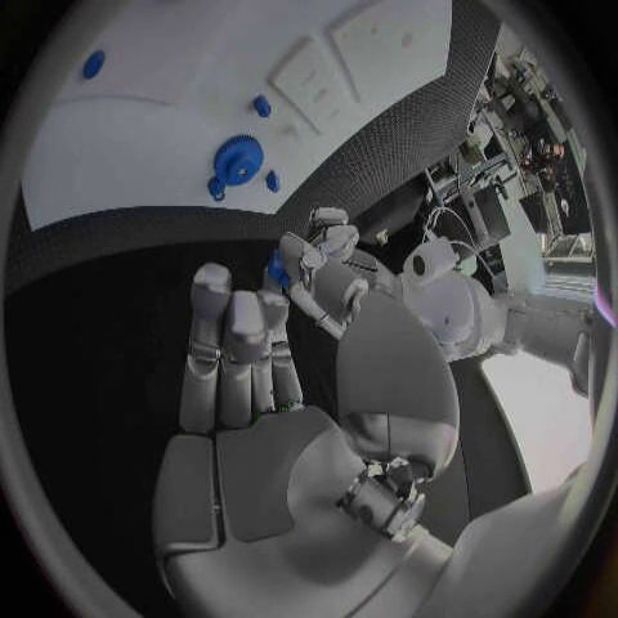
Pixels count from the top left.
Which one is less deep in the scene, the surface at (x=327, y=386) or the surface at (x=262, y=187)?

the surface at (x=262, y=187)

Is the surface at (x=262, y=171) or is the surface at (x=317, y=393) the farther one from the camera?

the surface at (x=317, y=393)

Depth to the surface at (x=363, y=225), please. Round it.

~130 cm

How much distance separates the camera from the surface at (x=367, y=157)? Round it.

~30 cm

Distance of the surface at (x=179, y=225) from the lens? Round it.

~22 cm

